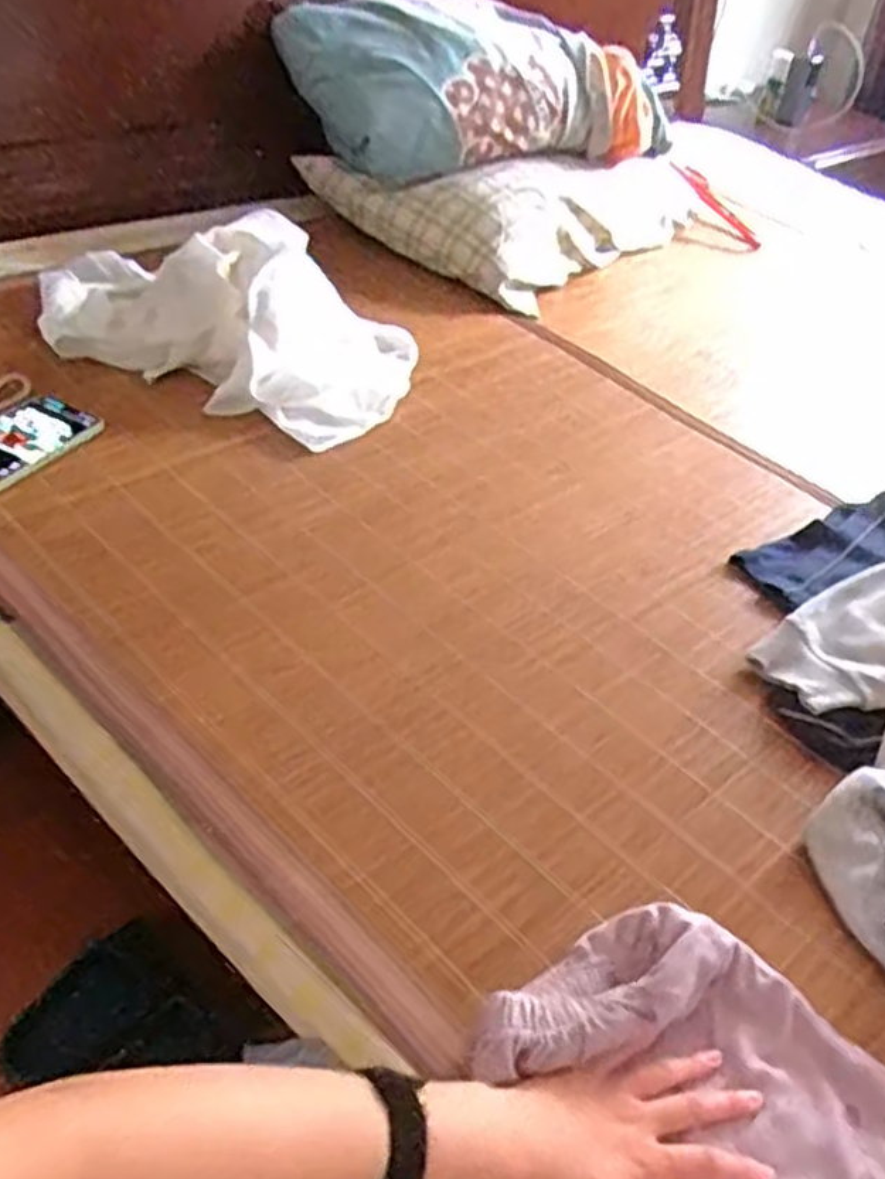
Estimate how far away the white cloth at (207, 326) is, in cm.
103.3
